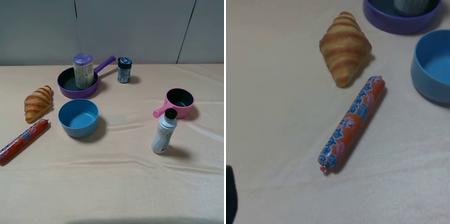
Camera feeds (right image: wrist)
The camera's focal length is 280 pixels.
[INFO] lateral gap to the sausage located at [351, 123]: Right: 1.4 centimeters.
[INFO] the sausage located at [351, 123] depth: 38.3 centimeters.
